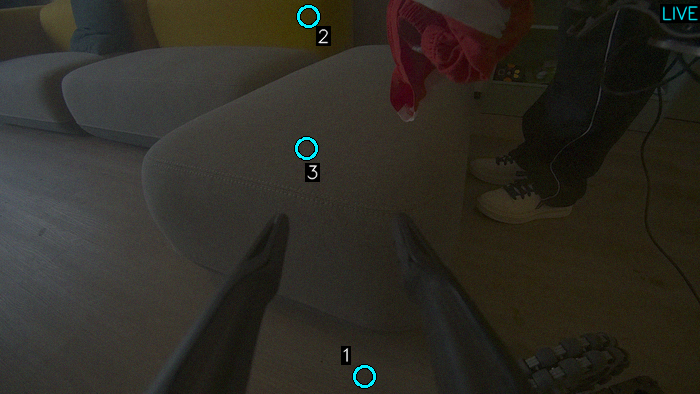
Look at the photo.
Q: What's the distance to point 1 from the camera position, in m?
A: 0.476
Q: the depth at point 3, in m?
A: 0.403
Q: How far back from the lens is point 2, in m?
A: 1.119
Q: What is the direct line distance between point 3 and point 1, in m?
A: 0.414
